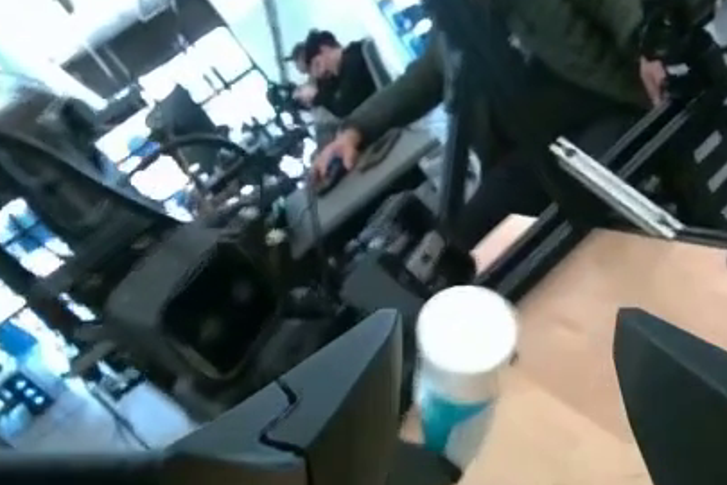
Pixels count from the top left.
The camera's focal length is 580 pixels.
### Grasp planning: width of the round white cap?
2 cm

